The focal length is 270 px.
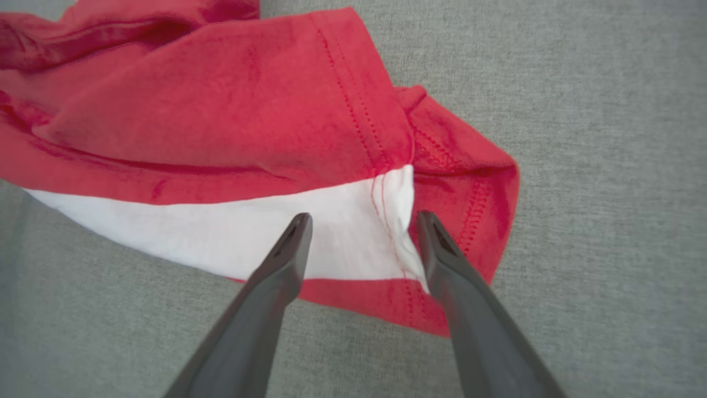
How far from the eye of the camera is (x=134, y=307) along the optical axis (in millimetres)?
135

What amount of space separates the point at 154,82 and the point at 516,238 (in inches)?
5.96

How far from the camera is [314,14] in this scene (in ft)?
0.364

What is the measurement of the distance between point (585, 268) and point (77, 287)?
247 millimetres

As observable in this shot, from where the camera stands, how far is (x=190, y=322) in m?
0.127

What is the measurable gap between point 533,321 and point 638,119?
94mm

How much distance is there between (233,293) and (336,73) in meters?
0.105

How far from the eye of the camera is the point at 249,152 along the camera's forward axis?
10.7cm

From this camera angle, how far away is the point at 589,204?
0.103 meters

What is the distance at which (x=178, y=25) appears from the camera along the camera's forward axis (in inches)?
3.95

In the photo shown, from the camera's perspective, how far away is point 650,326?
89 millimetres

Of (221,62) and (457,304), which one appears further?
(221,62)

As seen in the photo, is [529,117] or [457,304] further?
[529,117]

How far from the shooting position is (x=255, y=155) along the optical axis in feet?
0.350

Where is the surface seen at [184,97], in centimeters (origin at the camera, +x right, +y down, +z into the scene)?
(-6.5, -3.8, 10.4)

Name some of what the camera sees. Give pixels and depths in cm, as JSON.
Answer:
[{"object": "garment", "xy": [221, 110], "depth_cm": 10.5}]

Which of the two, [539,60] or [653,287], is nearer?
[653,287]

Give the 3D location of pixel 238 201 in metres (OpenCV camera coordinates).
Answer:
(-0.051, 0.002, 0.123)
